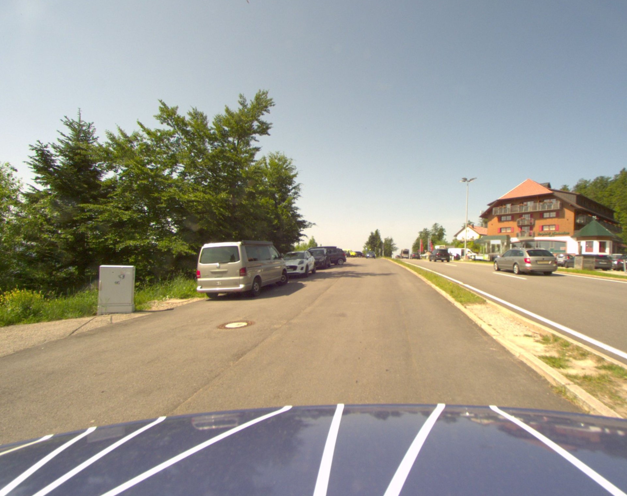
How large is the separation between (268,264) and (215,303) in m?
2.48

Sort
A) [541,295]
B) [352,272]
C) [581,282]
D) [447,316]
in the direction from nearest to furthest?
[447,316] < [541,295] < [581,282] < [352,272]

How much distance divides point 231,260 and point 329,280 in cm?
634

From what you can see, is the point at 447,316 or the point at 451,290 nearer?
the point at 447,316

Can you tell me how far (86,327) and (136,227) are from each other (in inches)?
350

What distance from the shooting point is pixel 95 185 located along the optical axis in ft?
45.8

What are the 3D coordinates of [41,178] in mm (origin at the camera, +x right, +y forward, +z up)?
(-12359, 15017, 3136)

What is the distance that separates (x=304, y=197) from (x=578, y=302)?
2016 cm

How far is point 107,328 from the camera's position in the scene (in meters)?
7.62

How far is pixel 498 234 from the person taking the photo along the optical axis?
228 ft

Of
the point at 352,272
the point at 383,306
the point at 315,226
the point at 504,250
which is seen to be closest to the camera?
the point at 383,306

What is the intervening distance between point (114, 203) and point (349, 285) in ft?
36.4

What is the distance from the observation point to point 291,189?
25173 mm

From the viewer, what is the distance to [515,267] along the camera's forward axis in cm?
1524

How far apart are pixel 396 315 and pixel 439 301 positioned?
8.15 feet

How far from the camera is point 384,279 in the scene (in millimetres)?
15006

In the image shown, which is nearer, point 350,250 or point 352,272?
point 352,272

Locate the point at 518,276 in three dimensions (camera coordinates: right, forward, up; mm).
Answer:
(10921, 14753, -1539)

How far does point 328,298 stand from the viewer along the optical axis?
1018 cm

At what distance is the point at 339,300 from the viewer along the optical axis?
9792 millimetres

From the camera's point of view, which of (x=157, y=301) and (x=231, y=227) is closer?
(x=157, y=301)

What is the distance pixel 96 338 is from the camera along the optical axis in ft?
22.4

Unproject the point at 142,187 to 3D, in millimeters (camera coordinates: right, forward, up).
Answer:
(-7986, 15017, 2817)
